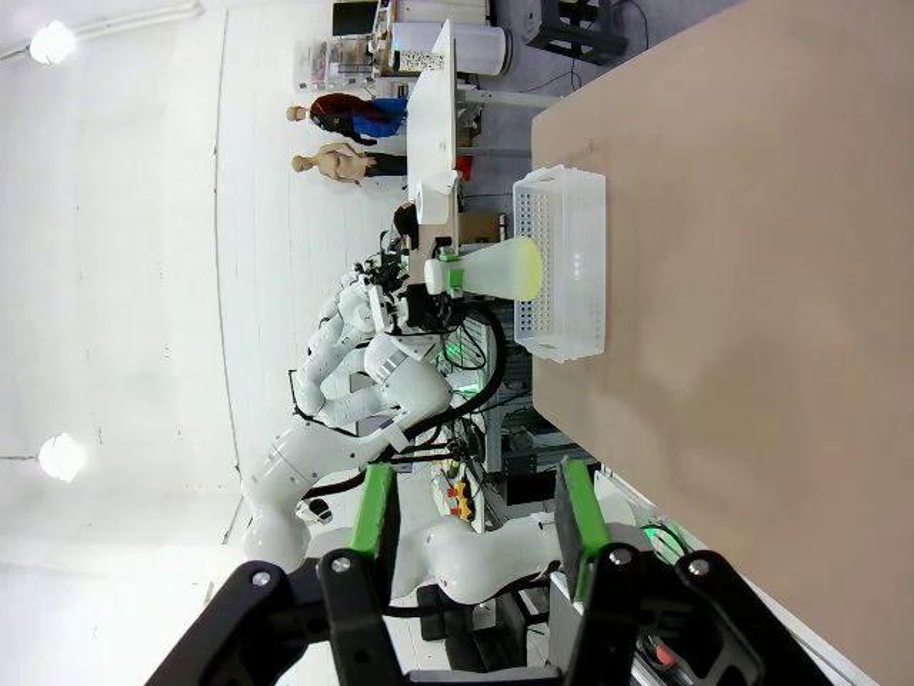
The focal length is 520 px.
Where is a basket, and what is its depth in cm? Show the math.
Pixel: (569, 296)
Edge pixels: (559, 166), (561, 360)
Apparent size = √((561 - 559)² + (360 - 166)²) = 194 px
Actual size ≈ 27.9 cm
Depth = focal length · actual size / apparent size = 520 · 27.9 / 194 = 74.8 cm
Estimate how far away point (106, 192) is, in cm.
362.1
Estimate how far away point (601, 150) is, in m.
0.718
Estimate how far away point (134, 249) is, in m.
3.777
